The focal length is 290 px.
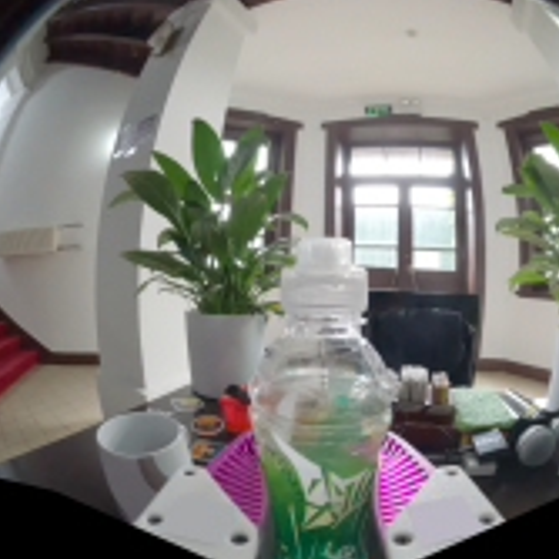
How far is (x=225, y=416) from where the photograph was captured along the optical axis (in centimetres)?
37.4

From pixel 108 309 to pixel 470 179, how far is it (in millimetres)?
3576

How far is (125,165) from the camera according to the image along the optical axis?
47.77 inches

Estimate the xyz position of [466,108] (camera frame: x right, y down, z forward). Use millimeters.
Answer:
(2153, -2190, 2531)

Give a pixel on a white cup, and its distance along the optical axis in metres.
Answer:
(142, 443), 0.234 metres

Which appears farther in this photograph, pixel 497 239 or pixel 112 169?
pixel 497 239

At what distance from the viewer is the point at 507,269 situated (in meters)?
2.473

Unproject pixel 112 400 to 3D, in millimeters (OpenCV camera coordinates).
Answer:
(-887, 580, 1226)

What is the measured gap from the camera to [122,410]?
3.921ft

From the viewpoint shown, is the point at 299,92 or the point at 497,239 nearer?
the point at 497,239

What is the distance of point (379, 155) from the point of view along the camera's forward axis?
3.425m

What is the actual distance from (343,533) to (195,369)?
18.16 inches

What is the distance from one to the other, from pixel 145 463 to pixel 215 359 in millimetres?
325

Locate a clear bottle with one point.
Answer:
(323, 389)

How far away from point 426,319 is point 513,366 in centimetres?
276.8

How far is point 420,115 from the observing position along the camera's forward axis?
9.247 feet

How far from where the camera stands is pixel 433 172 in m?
3.153

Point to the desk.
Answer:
(58, 473)

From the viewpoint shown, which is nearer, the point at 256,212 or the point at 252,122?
the point at 256,212

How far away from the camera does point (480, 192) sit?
8.566 ft
